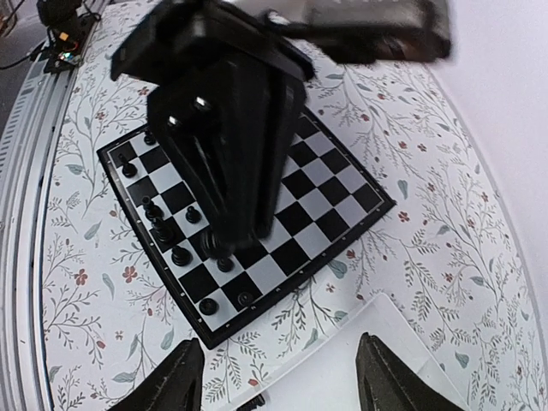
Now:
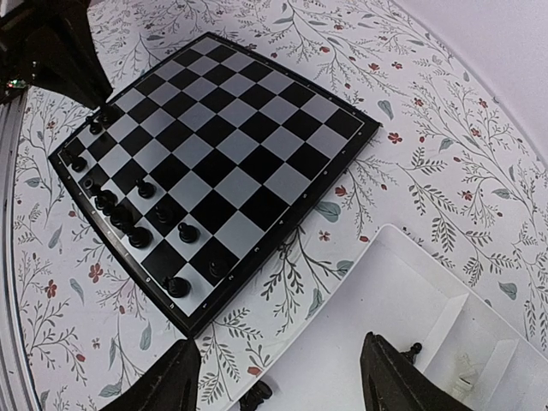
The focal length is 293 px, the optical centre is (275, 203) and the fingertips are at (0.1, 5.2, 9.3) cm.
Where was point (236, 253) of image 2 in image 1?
[261, 289]
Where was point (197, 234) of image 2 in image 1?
[232, 266]
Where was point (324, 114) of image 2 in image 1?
[354, 185]
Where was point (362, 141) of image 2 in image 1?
[378, 216]
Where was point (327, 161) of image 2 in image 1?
[347, 228]
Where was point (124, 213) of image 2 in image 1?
[170, 232]
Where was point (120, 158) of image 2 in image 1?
[171, 178]
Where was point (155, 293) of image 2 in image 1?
[187, 306]
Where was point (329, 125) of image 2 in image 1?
[355, 196]
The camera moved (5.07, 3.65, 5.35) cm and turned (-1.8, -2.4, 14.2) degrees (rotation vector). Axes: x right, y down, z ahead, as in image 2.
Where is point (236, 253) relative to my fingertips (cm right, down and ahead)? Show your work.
In image 1: (261, 289)
Lens distortion: small
Without the rotation = (261, 289) rotated by (1.8, 2.4, -14.2) degrees = (293, 278)
Shift in x = 293 - 236 = 57 px
Pixels from centre = 293 - 275 = 18 px
Depth = (focal length * move right - pixels from centre * move ahead) / shift = (293 * 5.07 - 18 * 5.35) / 57 = (1485.51 - 96.3) / 57 = 1389.21 / 57 = 24.4 cm
Right of the camera = (x - centre x) * depth / focal length = (236 - 275) * 24.4 / 293 = -3.2 cm
Down from the camera = (y - centre y) * depth / focal length = (253 - 203) * 24.4 / 293 = 4.2 cm
Offset = (right, down, depth) - fingertips = (-3.2, 4.2, 24.4) - (0.1, 5.2, 9.3) = (-3.3, -1.0, 15.1) cm
If I closed now, would that point be between the fingertips? no
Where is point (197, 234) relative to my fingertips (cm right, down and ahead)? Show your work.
In image 1: (232, 266)
Lens distortion: small
Without the rotation = (232, 266) rotated by (1.8, 2.4, -14.2) degrees = (260, 263)
Shift in x = 260 - 197 = 63 px
Pixels from centre = 260 - 275 = -15 px
Depth = (focal length * move right - pixels from centre * move ahead) / shift = (293 * 5.07 - (-15) * 5.35) / 63 = (1485.51 - (-80.25)) / 63 = 1565.76 / 63 = 24.9 cm
Right of the camera ~ -6.8 cm
Down from the camera ~ 2.7 cm
Offset = (right, down, depth) - fingertips = (-6.8, 2.7, 24.9) - (0.1, 5.2, 9.3) = (-6.9, -2.5, 15.6) cm
If I closed now, would that point be between the fingertips? no
